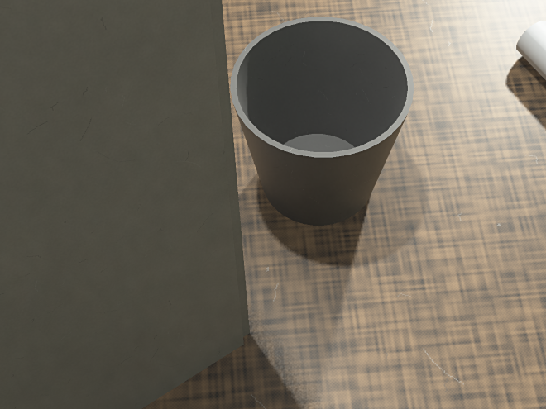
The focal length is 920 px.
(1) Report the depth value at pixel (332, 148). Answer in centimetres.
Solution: 53.5 cm
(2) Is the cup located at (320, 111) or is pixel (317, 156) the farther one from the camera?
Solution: the cup located at (320, 111)
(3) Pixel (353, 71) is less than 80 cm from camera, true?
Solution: yes
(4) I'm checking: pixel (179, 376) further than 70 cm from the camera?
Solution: no
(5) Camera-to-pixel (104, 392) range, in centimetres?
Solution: 41.7 cm
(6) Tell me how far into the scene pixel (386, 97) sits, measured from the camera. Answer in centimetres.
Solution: 48.8 cm
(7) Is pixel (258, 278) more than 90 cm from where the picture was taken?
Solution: no
